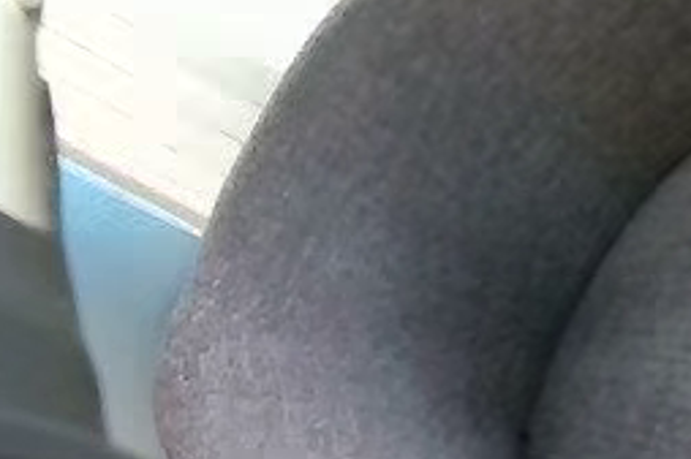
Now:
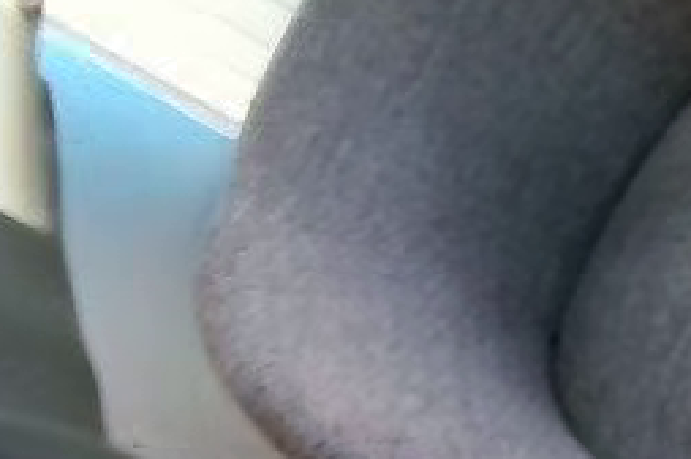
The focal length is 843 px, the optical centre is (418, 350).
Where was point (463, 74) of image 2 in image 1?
[429, 171]
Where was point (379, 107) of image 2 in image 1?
[346, 203]
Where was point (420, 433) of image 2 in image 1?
out of view
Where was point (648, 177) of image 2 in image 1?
[614, 269]
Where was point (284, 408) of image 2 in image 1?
out of view
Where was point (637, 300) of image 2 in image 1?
[607, 392]
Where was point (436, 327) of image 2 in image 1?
[405, 422]
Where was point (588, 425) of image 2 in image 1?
out of view
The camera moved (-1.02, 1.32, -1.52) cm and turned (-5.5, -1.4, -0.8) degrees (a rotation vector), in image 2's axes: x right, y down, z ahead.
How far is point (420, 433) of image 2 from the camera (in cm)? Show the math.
In image 1: out of view, so can't triangulate
Depth ~ 59.8 cm
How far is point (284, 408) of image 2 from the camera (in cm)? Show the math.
In image 1: out of view, so can't triangulate
Depth ~ 62.0 cm
